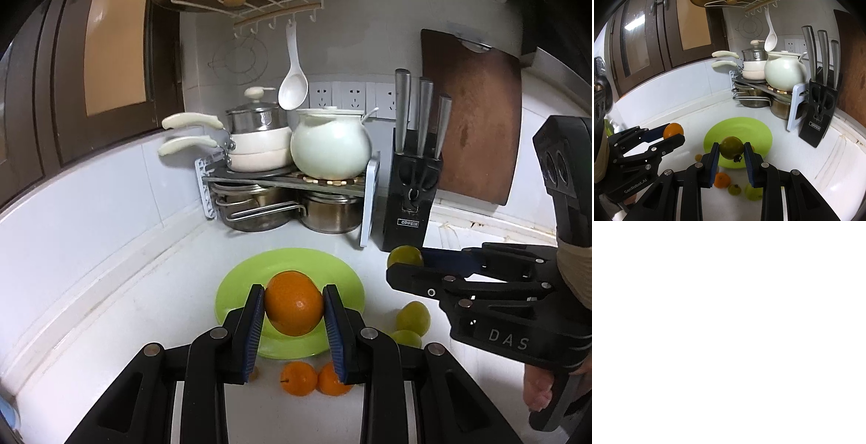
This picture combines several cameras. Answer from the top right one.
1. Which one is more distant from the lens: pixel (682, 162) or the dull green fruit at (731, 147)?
Pixel (682, 162).
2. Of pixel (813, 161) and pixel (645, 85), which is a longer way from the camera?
Pixel (645, 85).
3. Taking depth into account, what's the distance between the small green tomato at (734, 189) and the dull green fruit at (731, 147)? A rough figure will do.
Roughly 0.15 m.
